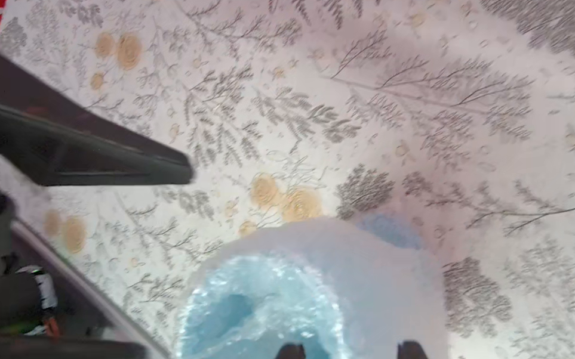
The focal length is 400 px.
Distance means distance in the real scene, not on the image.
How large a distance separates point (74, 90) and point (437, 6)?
1.382 ft

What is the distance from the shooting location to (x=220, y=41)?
0.397m

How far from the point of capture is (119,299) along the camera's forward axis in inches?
18.28

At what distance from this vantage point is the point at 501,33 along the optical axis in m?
0.266

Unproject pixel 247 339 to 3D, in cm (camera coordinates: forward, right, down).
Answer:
(19.3, -1.6, 6.7)

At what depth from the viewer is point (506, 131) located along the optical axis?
266mm

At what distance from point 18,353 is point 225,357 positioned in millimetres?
85

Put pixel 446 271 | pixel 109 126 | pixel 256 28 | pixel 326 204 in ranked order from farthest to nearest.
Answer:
pixel 256 28 → pixel 326 204 → pixel 446 271 → pixel 109 126

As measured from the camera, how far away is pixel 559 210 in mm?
250

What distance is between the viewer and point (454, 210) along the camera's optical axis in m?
0.286

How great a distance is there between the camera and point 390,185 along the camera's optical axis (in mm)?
310

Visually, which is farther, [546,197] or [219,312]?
[546,197]

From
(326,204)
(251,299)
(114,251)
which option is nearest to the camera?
(251,299)

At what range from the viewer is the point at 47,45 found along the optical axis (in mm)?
533

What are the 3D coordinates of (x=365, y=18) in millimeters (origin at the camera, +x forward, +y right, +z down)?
(320, 65, -126)

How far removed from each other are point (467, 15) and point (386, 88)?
0.079 metres

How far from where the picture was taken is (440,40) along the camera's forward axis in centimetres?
28.8

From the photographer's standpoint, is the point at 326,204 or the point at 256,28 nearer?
the point at 326,204

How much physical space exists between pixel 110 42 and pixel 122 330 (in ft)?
0.954

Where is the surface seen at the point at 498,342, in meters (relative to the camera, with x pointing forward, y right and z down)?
(0.272, 0.149, 0.106)

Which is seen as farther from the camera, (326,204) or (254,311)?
(326,204)

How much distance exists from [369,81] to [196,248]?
8.77 inches

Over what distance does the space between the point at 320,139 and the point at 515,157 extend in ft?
0.507
